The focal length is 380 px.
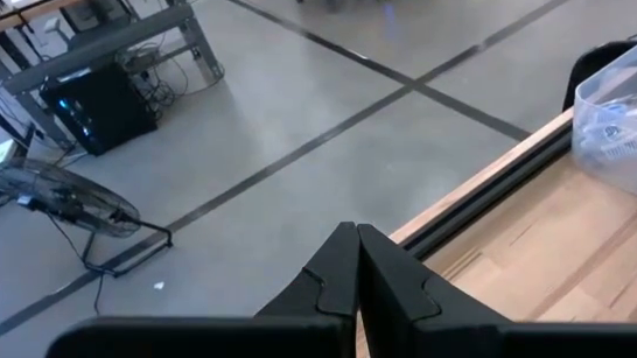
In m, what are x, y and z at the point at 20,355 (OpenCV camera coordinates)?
(-1.166, 0.690, 1.469)

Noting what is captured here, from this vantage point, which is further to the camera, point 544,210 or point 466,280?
point 544,210

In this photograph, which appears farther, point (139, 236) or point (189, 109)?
point (189, 109)

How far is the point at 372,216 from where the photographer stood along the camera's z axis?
1.539 meters

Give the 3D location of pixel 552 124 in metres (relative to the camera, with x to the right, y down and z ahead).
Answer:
(0.265, -0.062, 0.423)

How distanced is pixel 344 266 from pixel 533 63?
7.749 feet

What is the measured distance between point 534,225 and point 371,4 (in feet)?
10.804

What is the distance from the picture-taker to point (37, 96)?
7.694 ft

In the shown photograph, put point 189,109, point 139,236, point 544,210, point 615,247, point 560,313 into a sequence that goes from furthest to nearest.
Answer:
point 189,109
point 139,236
point 544,210
point 615,247
point 560,313

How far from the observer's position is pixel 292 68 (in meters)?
2.735

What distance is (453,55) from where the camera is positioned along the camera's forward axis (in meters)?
2.305

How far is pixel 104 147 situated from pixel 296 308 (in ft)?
9.272

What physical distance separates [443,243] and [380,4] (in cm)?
325.3

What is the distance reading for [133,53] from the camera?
2.830 meters

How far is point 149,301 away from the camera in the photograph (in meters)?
1.499

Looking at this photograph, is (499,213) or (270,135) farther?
(270,135)

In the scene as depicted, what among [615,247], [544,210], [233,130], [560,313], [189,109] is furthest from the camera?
[189,109]

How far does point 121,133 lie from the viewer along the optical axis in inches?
98.48

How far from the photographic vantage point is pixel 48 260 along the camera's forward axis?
72.18 inches

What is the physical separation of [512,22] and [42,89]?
2917mm

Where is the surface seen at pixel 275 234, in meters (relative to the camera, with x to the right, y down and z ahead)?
(-0.179, 0.236, 1.594)

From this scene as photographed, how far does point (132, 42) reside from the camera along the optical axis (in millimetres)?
2542

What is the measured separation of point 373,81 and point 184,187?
4.172 feet
